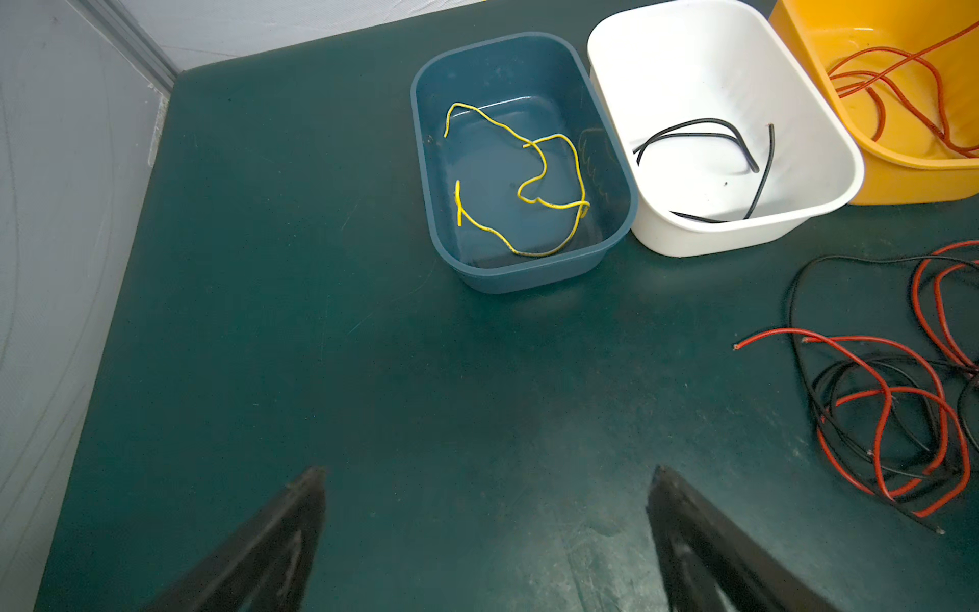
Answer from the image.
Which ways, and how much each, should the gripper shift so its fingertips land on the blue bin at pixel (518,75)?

Approximately 0.044 m right, 0.120 m up and 0.373 m forward.

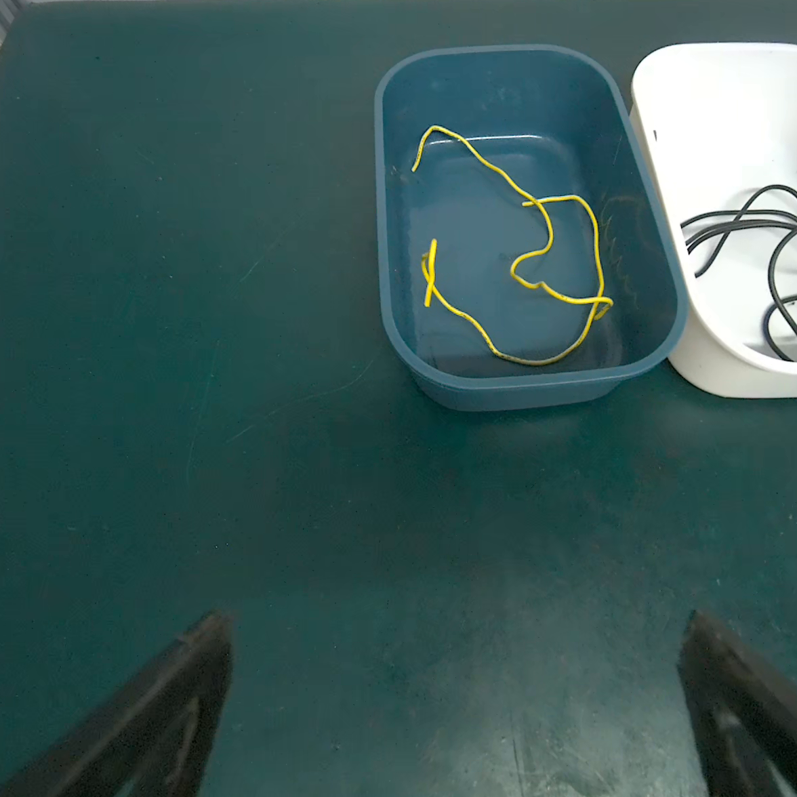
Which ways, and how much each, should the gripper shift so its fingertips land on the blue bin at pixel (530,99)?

Approximately 0.065 m right, 0.113 m up and 0.340 m forward.

